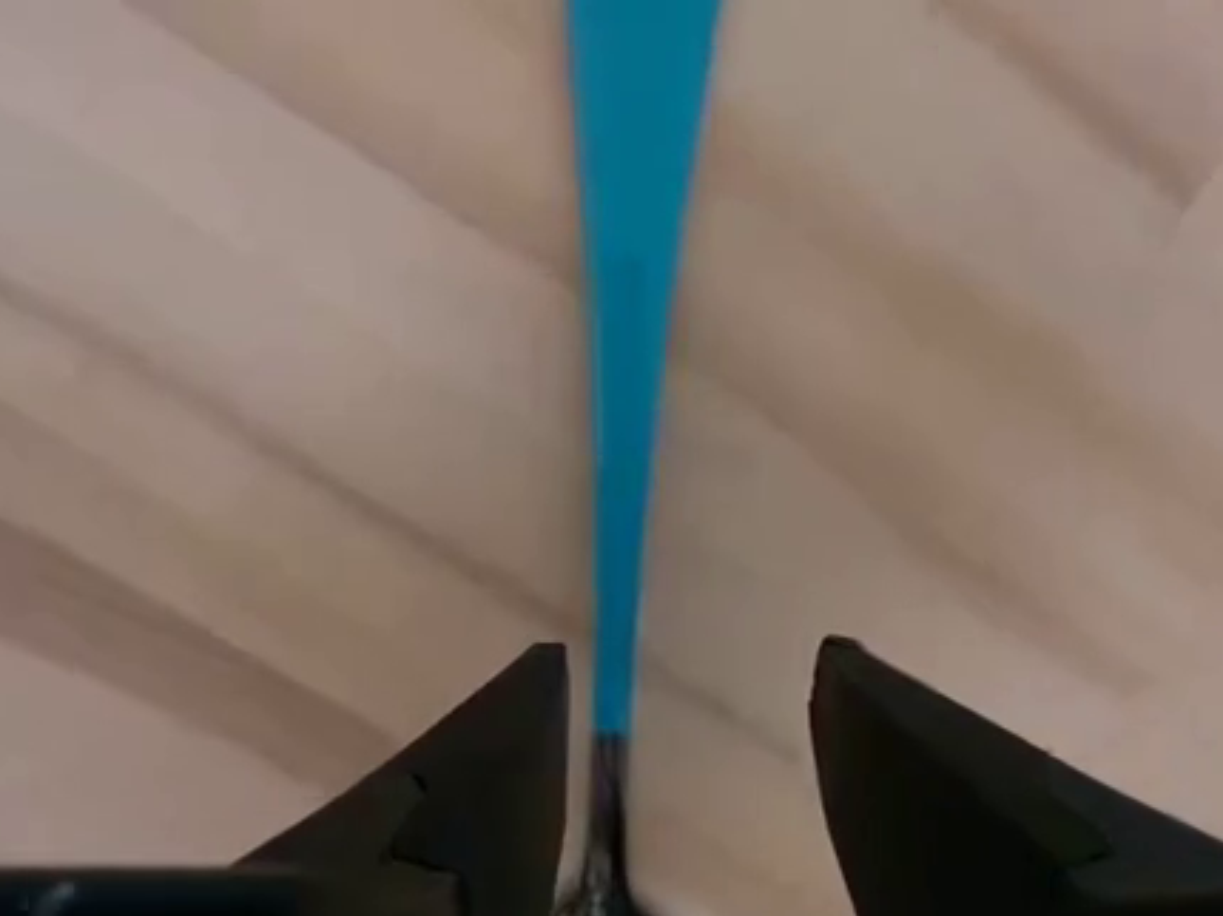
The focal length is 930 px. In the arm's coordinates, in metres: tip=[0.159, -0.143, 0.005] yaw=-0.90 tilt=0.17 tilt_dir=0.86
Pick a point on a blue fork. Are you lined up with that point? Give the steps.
Blue fork: at (635, 314)
Spot straight below the gripper: (696, 627)
Error right in the image ≈ -0.008 m
Error up in the image ≈ 0.042 m
Image right, in the arm's axes = (cos(yaw), sin(yaw)) = (cos(-0.90), sin(-0.90)) = (0.622, -0.783)
Image up, in the arm's axes = (-sin(yaw), cos(yaw)) = (0.783, 0.622)
Move = error right * image right + error up * image up = -0.008 * (0.622, -0.783) + 0.042 * (0.783, 0.622) = (0.028, 0.032) m
Target = tip + move = (0.159, -0.143) + (0.028, 0.032) = (0.187, -0.111) m
Length of the move = sqrt(0.028^2 + 0.032^2) = 0.043 m
Lined up (within 0.02 m)? 0.043 >= 0.02, so no
